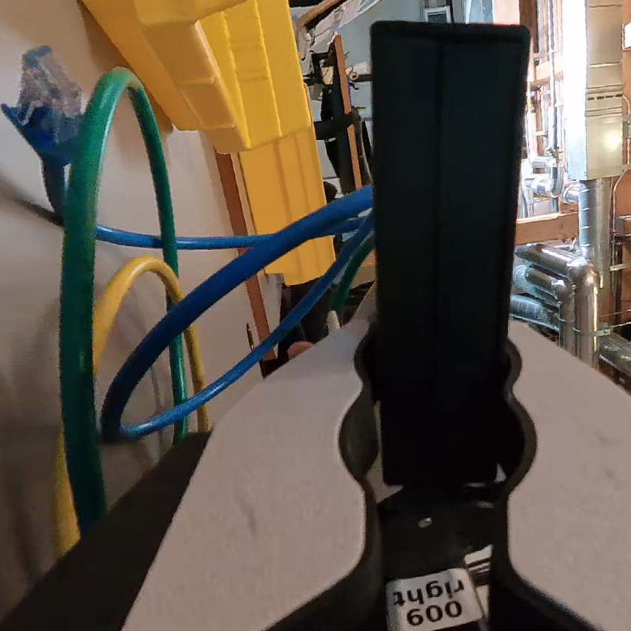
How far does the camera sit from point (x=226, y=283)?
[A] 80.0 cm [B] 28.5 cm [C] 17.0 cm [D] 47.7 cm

[C] 17.0 cm

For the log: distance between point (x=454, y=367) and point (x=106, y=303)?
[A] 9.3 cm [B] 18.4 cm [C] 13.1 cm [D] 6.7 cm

[C] 13.1 cm

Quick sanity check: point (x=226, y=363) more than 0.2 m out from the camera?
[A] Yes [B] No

[A] Yes

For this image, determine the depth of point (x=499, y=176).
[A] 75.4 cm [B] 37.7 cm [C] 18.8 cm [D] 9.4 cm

[D] 9.4 cm

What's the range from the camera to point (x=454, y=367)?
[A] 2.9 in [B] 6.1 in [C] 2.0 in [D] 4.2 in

[D] 4.2 in

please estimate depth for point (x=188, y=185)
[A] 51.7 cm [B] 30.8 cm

[A] 51.7 cm

